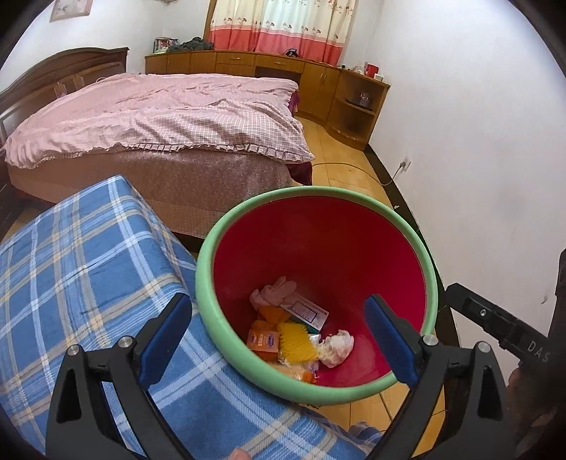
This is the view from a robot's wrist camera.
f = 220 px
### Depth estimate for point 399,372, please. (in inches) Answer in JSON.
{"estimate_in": 2.5}

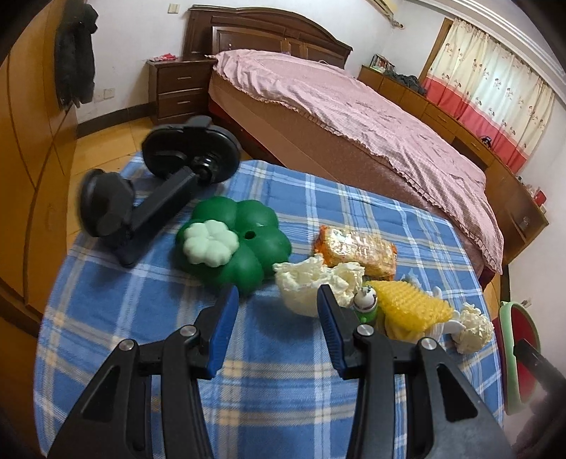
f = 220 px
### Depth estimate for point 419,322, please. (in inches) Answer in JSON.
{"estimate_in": 4.6}

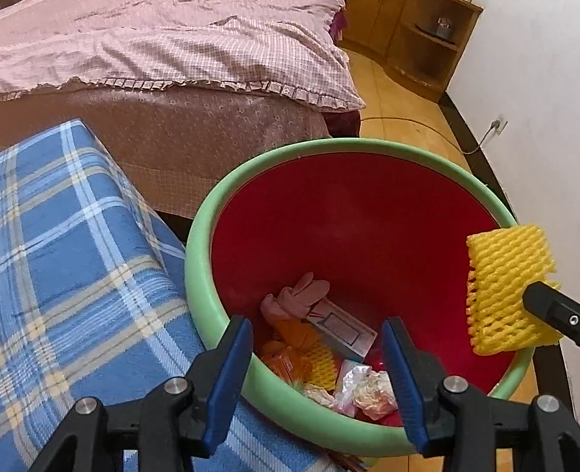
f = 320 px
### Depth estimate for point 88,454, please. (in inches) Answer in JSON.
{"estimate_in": 2.0}

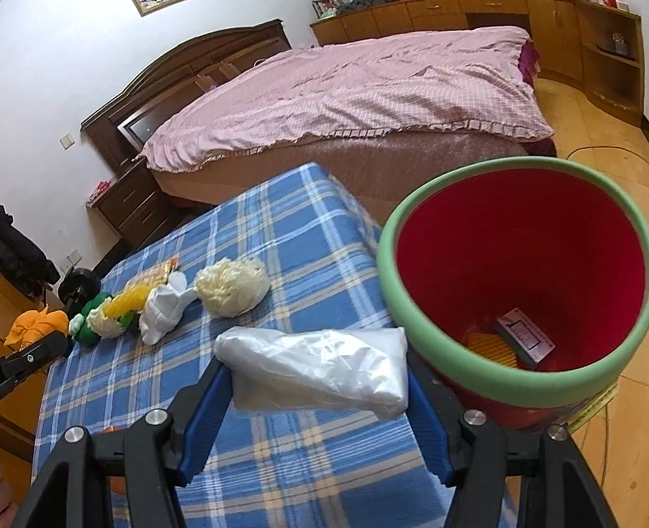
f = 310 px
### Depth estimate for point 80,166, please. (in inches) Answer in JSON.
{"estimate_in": 59.2}

